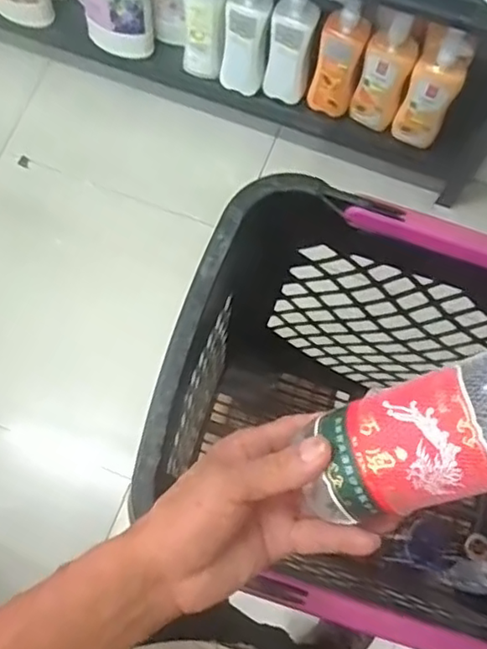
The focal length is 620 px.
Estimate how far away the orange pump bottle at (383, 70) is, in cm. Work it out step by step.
Opposite edges: (404, 12), (365, 128)
Actual size ~ 23.3 cm
Size in the image = sqrt((404 - 365)**2 + (128 - 12)**2) = 122 px
Distance = focal length * actual size / size in the image = 620 * 23.3 / 122 = 118.4 cm
